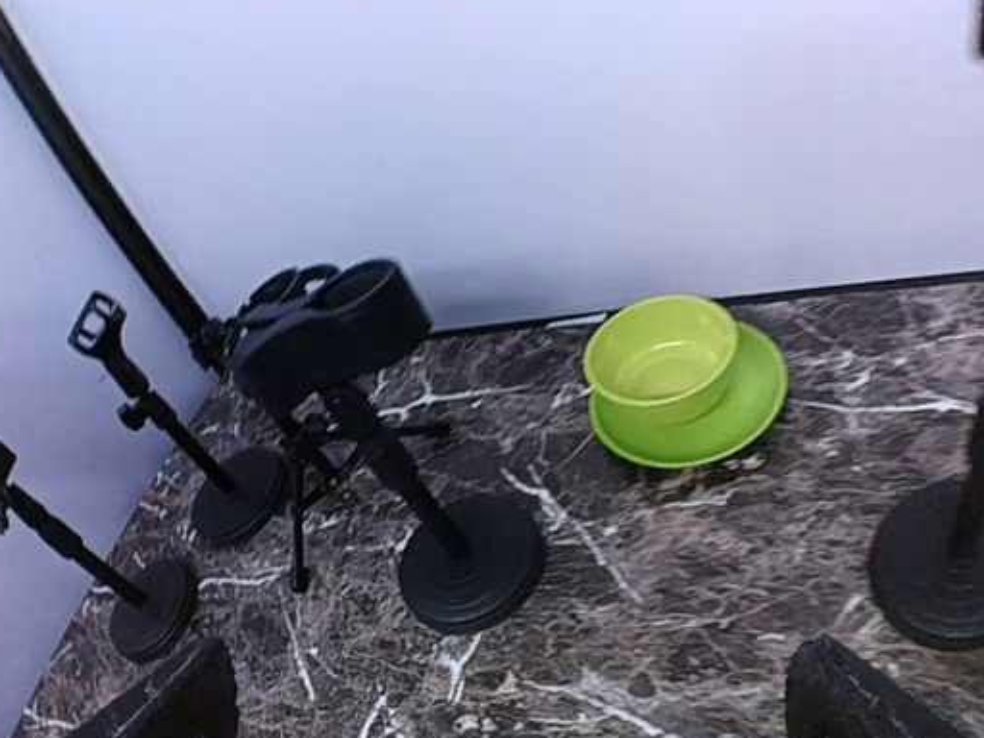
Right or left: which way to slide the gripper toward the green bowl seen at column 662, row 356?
For the green bowl seen at column 662, row 356, it's right.
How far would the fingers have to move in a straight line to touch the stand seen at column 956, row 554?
My estimate: 32.7 centimeters.
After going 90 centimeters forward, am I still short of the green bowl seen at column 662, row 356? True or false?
False.
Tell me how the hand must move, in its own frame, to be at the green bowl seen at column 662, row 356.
Move the gripper 12.0 centimeters right, 13.6 centimeters down and 40.1 centimeters forward.
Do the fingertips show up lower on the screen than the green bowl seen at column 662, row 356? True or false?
True.
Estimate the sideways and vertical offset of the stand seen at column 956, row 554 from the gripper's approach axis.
To center the stand seen at column 956, row 554 on the tool axis, the gripper moves 24.8 centimeters right and 14.2 centimeters down.
